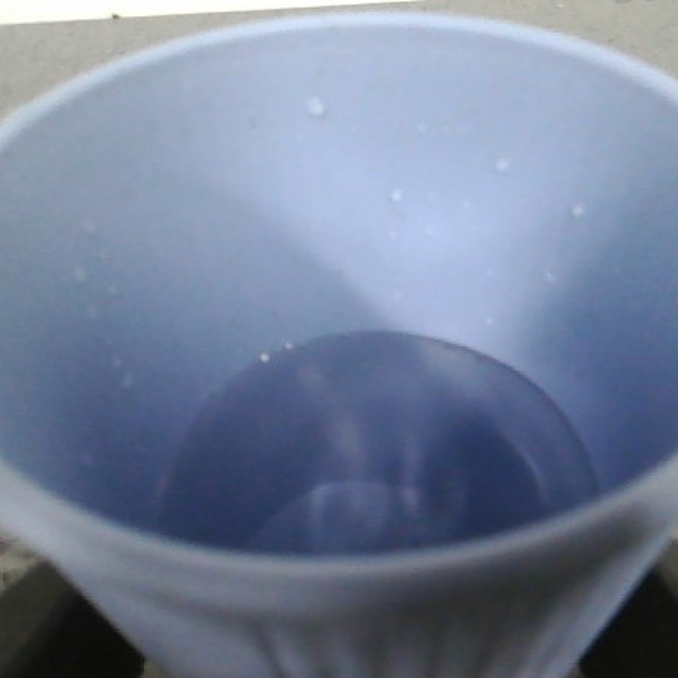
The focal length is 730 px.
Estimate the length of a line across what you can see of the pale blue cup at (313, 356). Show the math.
Physical span ≈ 7.7 cm
Opposite edges: (101, 607), (582, 41)
Span in the image = √((582 - 101)² + (607 - 41)²) = 743 px
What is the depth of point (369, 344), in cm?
13.0
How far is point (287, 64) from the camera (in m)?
0.10
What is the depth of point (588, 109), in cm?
8.5
